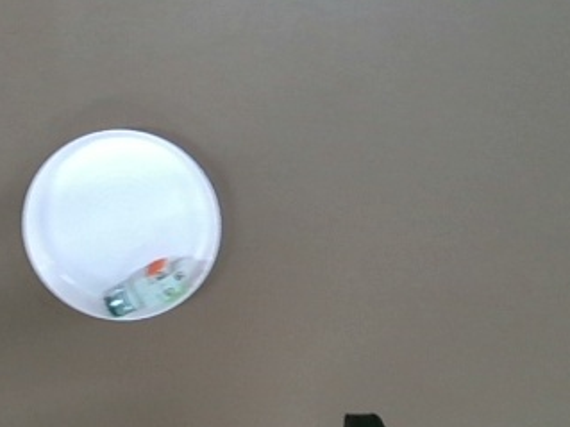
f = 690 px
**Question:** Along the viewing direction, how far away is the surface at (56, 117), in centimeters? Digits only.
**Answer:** 62.8

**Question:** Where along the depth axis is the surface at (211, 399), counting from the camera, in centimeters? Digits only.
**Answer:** 70.7

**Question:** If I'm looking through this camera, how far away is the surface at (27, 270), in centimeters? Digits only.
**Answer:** 65.7

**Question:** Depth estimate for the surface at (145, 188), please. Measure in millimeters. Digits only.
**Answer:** 644

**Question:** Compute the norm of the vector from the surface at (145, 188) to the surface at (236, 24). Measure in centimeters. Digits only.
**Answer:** 17.5

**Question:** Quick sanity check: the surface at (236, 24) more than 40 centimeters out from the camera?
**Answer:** Yes

